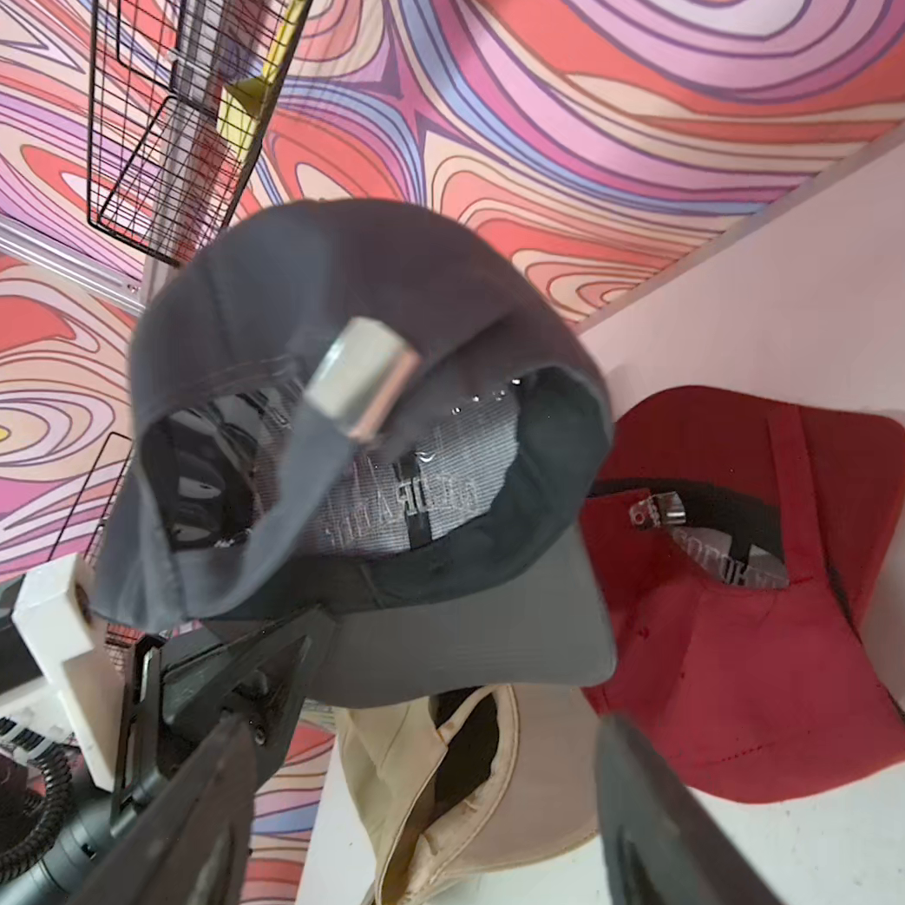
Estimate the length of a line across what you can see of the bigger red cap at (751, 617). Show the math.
Physical size ≈ 23.1 cm
Edge pixels: (741, 394), (760, 801)
Size in the image = sqrt((760 - 741)^2 + (801 - 394)^2) = 407 px
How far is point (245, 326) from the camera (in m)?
0.162
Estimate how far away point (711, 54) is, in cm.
42.4
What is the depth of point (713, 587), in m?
0.341
